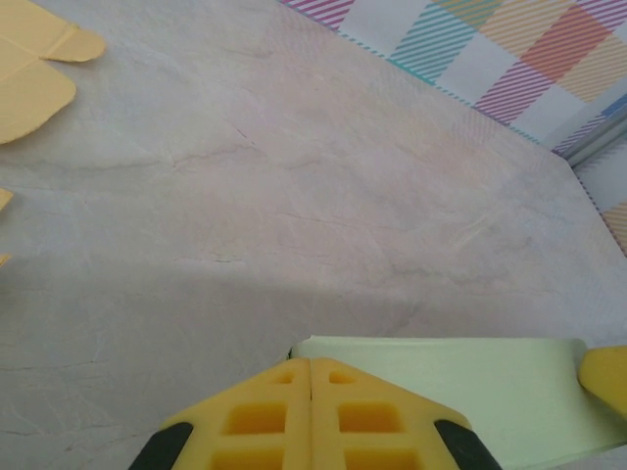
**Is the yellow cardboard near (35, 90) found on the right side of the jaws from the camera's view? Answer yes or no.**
No.

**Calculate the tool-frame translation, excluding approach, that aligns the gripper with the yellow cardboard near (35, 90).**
15.8 cm left and 5.2 cm up.

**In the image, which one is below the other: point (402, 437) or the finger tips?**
Point (402, 437).

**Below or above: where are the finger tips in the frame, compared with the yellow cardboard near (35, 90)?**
Below.

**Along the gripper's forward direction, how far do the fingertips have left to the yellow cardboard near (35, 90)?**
About 16.7 cm.

